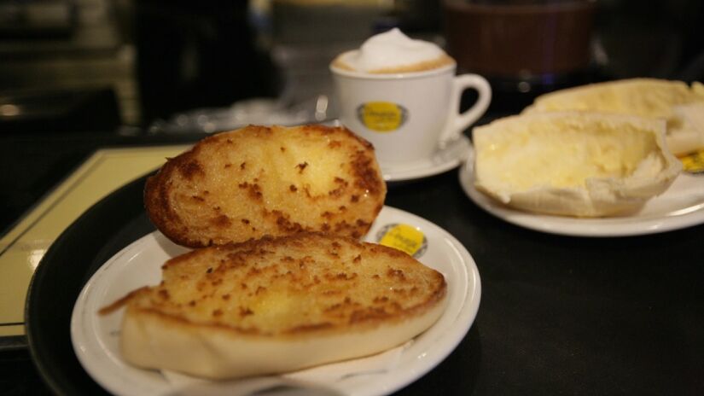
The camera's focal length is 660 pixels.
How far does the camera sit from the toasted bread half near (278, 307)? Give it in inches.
11.0
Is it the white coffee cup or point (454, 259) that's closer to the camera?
point (454, 259)
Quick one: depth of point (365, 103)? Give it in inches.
17.8
